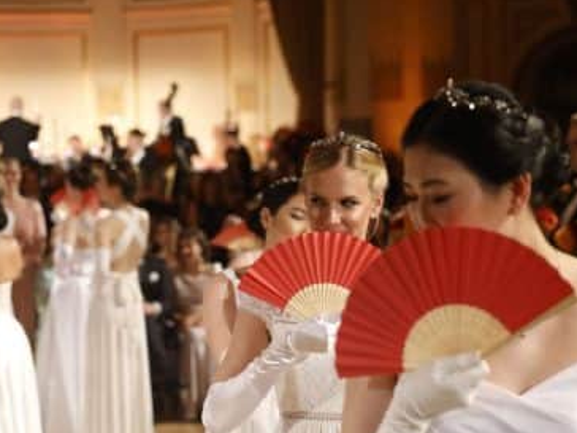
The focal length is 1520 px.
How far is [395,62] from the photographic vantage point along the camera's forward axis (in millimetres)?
14099

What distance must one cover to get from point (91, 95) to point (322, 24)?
149 inches

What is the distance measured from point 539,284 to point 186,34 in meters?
16.1

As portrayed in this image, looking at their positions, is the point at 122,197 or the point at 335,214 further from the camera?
the point at 122,197

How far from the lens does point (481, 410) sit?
81.9 inches

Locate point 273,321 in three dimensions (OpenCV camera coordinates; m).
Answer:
(-0.03, 0.23, 3.27)

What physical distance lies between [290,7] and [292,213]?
1143 centimetres

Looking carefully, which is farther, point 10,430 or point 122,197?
point 122,197

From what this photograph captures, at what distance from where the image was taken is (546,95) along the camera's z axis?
15.1 meters

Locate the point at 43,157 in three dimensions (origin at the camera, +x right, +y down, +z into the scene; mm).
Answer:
(-2699, -646, 16668)

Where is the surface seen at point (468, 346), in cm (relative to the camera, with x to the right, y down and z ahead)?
(23, 17, 196)

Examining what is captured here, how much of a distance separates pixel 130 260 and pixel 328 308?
4943 mm

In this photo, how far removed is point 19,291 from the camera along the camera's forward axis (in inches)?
357

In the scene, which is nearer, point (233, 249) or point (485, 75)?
point (233, 249)

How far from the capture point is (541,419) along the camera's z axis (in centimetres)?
209

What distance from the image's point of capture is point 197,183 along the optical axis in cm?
1244

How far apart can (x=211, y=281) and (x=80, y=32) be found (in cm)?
1439

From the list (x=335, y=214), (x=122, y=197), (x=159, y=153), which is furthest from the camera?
(x=159, y=153)

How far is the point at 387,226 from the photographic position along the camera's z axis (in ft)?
21.5

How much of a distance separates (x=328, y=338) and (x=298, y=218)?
1158 mm

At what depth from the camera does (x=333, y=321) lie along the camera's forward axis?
3173mm

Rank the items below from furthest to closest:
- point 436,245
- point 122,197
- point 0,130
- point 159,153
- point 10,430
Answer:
point 159,153 → point 0,130 → point 122,197 → point 10,430 → point 436,245

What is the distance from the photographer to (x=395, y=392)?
197cm
